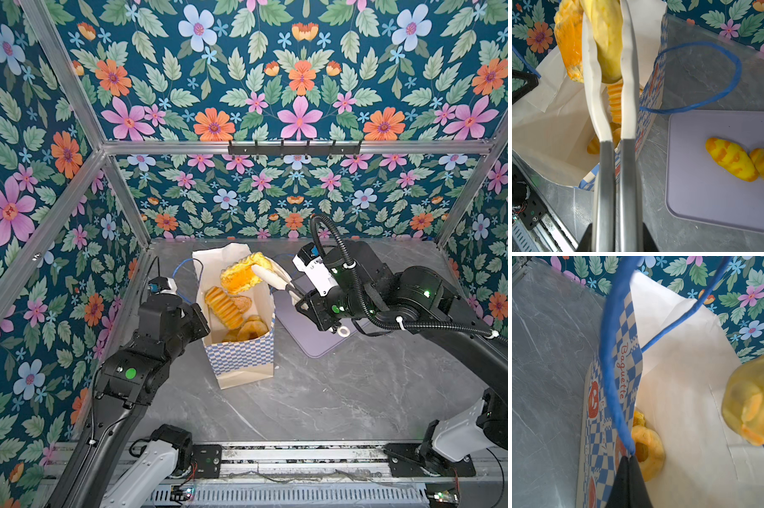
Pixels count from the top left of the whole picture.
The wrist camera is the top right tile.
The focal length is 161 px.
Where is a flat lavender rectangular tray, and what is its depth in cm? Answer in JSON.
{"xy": [748, 204], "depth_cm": 37.1}
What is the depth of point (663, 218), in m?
0.400
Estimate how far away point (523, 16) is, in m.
0.520
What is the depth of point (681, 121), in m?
0.461
